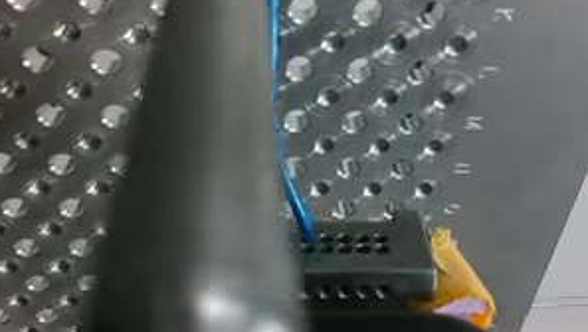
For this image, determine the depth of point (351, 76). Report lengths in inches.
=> 7.7
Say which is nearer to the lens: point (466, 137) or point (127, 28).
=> point (127, 28)
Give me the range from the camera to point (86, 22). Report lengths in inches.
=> 7.1
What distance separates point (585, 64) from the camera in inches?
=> 7.7
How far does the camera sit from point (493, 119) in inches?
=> 8.2
